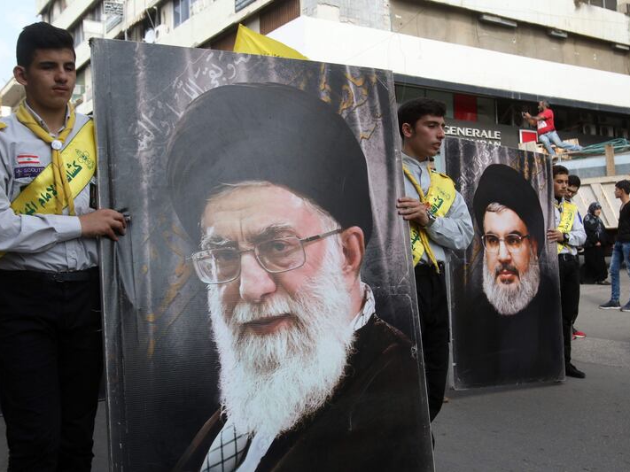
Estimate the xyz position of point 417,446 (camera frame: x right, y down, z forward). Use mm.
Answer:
(422, 865, 2751)

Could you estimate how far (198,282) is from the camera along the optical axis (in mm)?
2380

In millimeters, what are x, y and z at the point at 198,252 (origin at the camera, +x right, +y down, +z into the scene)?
(-414, 60, 2394)

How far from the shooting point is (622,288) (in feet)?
38.5

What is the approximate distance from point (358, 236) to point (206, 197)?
675mm

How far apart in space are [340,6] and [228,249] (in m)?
17.5

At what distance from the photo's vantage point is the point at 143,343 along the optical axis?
2275 mm

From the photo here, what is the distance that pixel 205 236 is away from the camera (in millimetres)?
2408

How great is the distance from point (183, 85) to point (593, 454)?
121 inches

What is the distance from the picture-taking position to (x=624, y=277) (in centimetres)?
1341

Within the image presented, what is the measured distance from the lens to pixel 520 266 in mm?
5483

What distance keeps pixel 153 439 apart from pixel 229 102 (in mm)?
1240

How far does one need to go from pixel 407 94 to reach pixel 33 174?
63.7ft

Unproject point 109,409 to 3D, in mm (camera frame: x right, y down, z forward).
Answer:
(-672, 568, 2196)

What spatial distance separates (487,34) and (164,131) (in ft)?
72.8

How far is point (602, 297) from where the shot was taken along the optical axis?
10.9 meters

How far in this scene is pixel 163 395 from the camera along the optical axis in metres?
2.28

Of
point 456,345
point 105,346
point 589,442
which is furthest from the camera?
point 456,345

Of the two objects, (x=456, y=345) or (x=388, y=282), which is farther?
(x=456, y=345)

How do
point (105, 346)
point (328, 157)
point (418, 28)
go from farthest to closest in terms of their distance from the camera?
point (418, 28), point (328, 157), point (105, 346)

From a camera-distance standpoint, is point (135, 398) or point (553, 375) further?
point (553, 375)

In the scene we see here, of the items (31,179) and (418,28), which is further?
(418,28)

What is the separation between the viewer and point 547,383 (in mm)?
5568
